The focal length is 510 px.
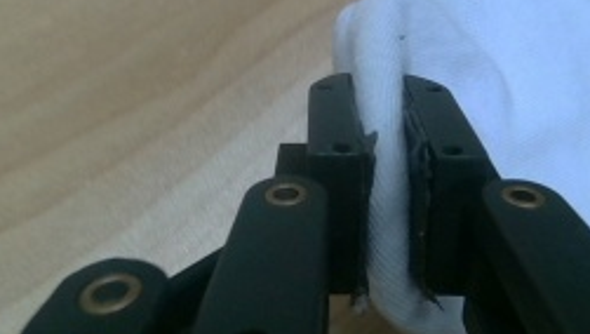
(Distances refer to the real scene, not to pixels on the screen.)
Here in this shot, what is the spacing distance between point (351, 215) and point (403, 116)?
0.03 meters

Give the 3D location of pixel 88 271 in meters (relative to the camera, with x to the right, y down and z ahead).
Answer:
(-0.025, 0.013, 0.065)

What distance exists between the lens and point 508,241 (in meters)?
0.06

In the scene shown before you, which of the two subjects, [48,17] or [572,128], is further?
[48,17]

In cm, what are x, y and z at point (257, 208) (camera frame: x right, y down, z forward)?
(-0.5, 0.6, 7.3)

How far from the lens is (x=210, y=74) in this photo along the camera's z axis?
0.431ft

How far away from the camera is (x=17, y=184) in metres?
0.12

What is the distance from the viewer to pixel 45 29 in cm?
13.4

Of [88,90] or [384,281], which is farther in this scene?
[88,90]

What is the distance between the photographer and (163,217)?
0.12 meters

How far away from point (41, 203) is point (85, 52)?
1.55 inches

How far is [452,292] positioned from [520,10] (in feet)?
0.27

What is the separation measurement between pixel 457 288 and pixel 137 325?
1.97 inches

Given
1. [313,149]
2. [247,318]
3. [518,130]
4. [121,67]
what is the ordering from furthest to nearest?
[121,67] → [518,130] → [313,149] → [247,318]

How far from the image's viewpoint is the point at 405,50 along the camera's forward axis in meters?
0.11

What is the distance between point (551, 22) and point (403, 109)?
60 millimetres

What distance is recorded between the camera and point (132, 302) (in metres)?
0.06

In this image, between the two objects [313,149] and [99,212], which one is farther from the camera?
[99,212]

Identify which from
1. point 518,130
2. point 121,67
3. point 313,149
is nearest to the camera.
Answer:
point 313,149

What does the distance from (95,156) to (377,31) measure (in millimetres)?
71

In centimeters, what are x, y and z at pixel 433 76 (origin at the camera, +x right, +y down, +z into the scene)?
(3.3, -2.1, 11.7)

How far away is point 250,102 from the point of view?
0.424ft

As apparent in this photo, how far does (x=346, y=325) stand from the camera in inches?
4.41
